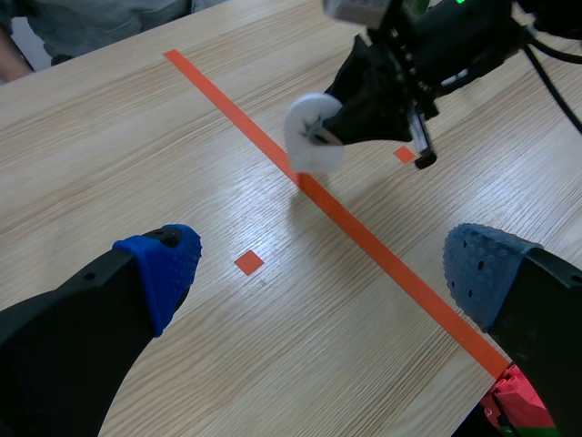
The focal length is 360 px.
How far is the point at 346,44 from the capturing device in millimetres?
501

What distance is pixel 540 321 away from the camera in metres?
0.08

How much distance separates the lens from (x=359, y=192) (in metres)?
0.38

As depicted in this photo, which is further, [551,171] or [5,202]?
[551,171]

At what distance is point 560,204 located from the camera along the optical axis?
377mm

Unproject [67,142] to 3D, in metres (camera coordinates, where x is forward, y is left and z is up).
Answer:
(0.395, 0.252, 0.093)

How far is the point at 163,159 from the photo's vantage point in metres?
0.39

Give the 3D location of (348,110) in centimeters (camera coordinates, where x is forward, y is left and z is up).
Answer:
(27.4, -4.2, 8.8)

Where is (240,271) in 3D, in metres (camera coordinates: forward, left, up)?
(0.326, 0.049, -0.042)

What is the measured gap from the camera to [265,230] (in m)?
0.35

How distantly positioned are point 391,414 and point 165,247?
250 mm

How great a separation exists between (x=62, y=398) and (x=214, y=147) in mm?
355

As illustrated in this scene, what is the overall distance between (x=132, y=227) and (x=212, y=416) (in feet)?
0.62

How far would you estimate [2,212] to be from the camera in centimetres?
34.8

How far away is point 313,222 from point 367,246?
58 millimetres

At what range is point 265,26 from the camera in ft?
1.69

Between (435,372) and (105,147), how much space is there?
15.63 inches

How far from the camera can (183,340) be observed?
0.29 meters

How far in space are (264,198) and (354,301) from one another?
13.6cm

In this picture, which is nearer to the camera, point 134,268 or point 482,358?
point 134,268

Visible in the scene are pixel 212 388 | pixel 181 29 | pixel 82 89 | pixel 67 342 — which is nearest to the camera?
pixel 67 342

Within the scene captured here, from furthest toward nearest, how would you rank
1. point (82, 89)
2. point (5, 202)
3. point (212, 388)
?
point (82, 89) → point (5, 202) → point (212, 388)

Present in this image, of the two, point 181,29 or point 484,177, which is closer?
point 484,177
